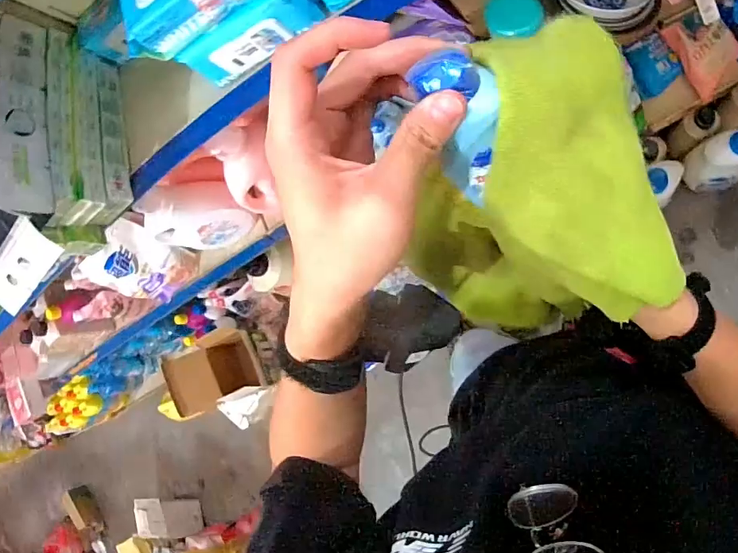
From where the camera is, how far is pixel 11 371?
1.071 meters

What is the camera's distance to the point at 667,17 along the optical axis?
0.685m

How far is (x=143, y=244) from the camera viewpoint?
0.941 metres

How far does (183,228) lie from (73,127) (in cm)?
37.2

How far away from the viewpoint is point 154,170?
2.059 ft

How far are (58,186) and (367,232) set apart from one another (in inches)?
20.56

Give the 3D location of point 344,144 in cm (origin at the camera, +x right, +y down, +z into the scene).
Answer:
(-1.2, -6.2, 22.6)

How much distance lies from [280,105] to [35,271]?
0.504 metres

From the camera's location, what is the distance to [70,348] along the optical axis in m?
1.152

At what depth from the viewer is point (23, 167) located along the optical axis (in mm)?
470

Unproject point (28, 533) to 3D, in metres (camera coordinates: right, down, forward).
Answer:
(-2.269, 1.713, 2.311)

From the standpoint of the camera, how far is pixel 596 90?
0.652ft

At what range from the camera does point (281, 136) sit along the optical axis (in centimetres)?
18.7

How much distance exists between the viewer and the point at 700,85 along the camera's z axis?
991 mm

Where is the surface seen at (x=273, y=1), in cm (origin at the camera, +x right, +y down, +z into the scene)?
(-11.1, -31.4, 48.8)
